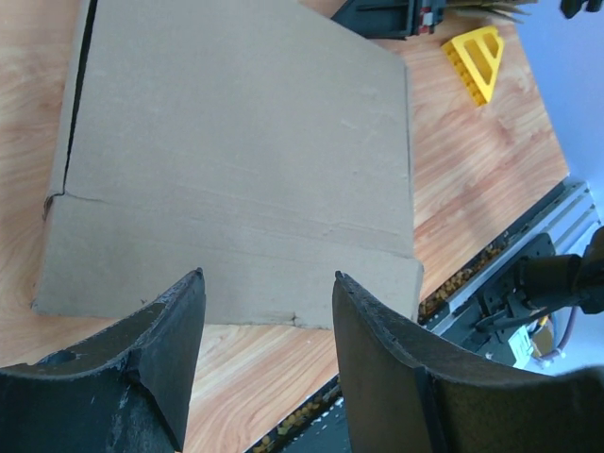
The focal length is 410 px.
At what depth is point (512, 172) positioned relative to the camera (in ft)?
1.919

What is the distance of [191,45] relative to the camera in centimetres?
24.7

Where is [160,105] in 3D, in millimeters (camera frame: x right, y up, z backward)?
(-81, 69, -228)

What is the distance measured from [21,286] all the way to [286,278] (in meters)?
0.157

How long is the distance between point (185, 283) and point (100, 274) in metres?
0.098

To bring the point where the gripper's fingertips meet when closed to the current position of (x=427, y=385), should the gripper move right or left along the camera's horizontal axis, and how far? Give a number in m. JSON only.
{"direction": "right", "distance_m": 0.031}

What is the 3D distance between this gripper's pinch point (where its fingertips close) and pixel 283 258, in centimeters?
11.2

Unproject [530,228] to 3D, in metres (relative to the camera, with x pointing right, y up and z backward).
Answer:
(0.321, -0.003, -0.595)

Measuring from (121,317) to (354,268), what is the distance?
0.160 metres

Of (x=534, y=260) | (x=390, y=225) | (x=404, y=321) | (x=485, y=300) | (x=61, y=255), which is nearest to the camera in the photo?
(x=404, y=321)

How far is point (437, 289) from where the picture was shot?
1.496 feet

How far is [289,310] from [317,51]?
19.3 cm

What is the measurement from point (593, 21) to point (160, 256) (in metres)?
0.751

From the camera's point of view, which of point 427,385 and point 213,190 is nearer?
point 427,385

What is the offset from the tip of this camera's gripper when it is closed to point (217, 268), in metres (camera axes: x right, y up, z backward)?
(-0.037, -0.005, -0.084)

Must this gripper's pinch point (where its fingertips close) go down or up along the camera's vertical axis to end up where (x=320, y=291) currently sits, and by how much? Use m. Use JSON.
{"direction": "down", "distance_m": 0.025}

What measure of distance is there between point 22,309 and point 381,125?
0.285 metres

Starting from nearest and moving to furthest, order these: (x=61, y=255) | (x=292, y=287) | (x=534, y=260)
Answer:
(x=61, y=255) → (x=292, y=287) → (x=534, y=260)

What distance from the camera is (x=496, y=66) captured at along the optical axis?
577 millimetres

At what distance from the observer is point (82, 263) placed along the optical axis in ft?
0.622

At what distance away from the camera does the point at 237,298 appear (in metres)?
0.240

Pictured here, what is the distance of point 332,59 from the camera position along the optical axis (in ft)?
1.044

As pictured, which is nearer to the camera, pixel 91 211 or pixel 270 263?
pixel 91 211

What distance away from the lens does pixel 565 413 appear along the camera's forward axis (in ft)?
0.128

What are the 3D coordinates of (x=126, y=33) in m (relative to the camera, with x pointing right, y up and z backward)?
(-0.099, 0.109, -0.223)

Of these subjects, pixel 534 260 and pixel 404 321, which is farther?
pixel 534 260

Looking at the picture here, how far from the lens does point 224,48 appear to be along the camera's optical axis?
26.1 cm
